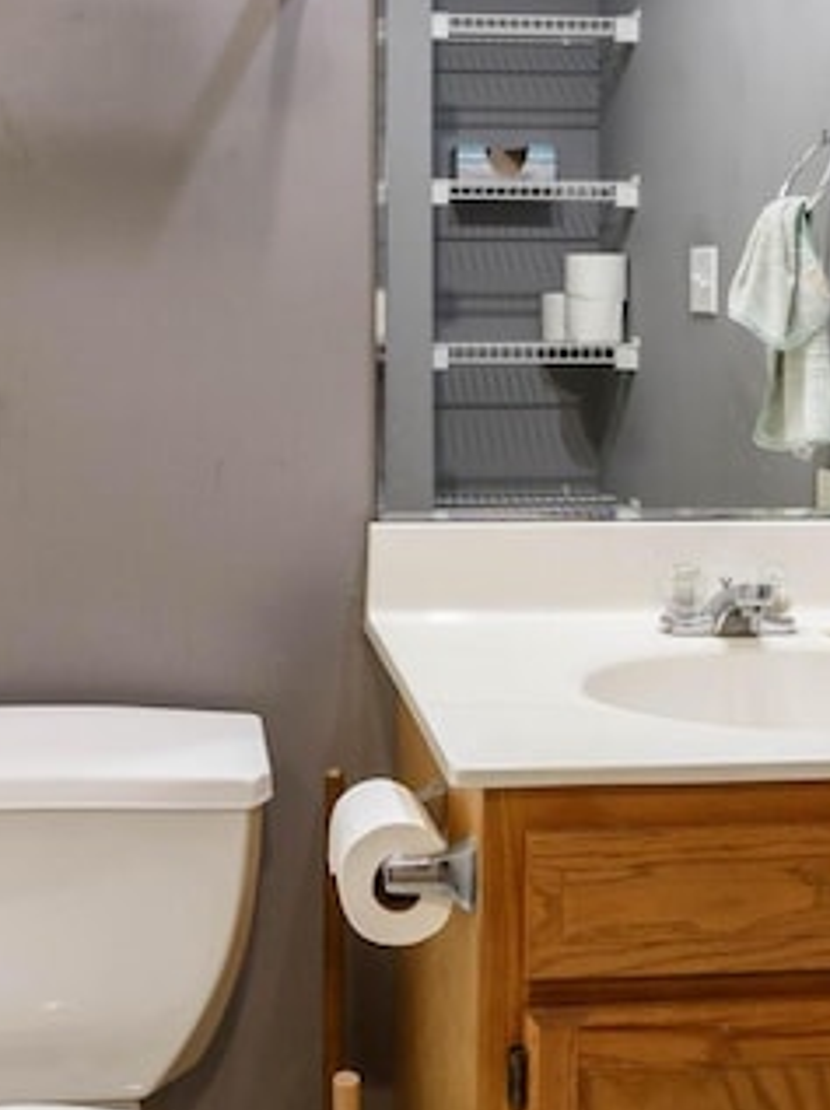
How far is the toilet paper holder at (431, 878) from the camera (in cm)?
135.0
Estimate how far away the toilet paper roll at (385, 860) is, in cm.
134.5
